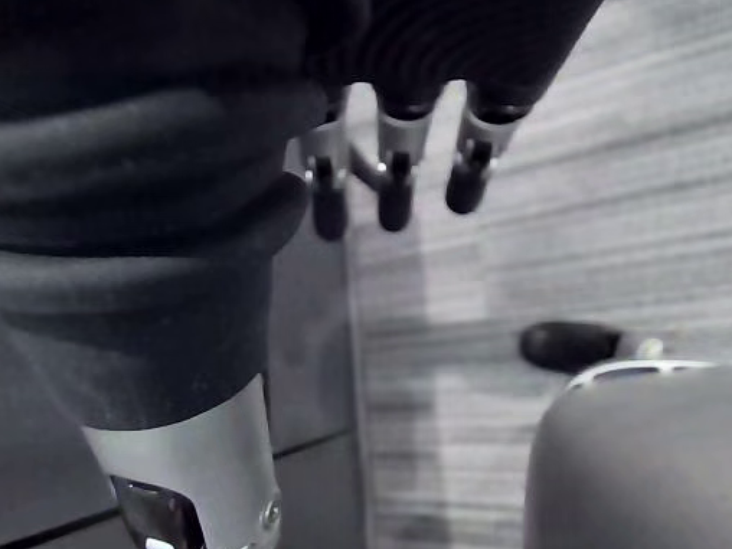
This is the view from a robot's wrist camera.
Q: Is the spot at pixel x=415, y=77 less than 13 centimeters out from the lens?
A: yes
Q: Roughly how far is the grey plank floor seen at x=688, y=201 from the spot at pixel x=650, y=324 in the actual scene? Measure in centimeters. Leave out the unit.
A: 15.4
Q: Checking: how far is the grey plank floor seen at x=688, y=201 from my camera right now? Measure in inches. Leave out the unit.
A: 19.5
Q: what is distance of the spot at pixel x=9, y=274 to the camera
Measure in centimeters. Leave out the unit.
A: 4.9
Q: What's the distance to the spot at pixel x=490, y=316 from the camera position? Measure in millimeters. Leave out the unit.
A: 594
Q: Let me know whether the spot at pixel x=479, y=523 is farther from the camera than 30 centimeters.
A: yes
